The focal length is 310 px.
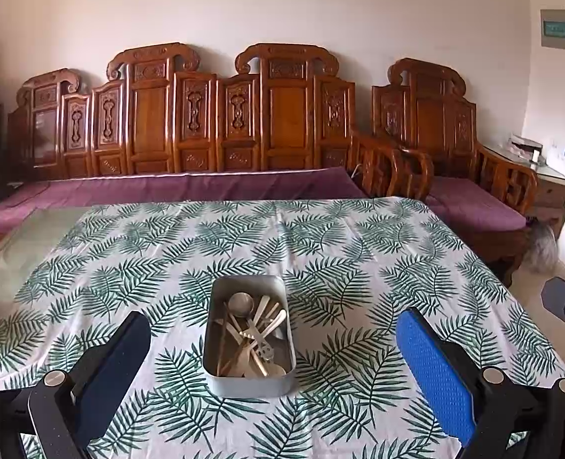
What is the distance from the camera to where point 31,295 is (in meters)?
0.487

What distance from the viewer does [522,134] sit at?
163.1 centimetres

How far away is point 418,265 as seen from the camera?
0.658 meters

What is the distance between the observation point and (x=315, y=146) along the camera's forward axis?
1.515m

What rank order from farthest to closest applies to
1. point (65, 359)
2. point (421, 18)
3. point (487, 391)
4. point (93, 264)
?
point (421, 18) → point (93, 264) → point (65, 359) → point (487, 391)

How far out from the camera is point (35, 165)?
1.382 m

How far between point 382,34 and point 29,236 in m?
1.830

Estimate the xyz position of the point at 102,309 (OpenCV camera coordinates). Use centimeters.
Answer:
(-33.7, 15.1, 49.2)

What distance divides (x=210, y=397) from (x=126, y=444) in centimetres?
13.9

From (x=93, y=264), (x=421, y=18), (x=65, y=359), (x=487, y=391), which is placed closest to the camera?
(x=487, y=391)

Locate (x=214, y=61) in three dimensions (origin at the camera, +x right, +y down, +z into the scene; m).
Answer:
(-0.345, -0.864, 1.381)

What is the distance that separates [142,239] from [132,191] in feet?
2.177

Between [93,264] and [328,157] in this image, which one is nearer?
[93,264]

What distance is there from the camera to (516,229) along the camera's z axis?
1125 mm

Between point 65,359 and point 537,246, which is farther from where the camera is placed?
point 537,246

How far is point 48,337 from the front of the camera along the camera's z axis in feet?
1.332

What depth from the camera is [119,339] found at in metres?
0.090

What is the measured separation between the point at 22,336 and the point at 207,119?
1294mm

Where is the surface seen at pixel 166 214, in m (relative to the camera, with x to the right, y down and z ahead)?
(-0.328, -0.042, 0.830)

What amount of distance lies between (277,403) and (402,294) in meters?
0.336

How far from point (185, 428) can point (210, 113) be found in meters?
1.409

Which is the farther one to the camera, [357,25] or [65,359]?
[357,25]

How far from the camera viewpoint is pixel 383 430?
326mm
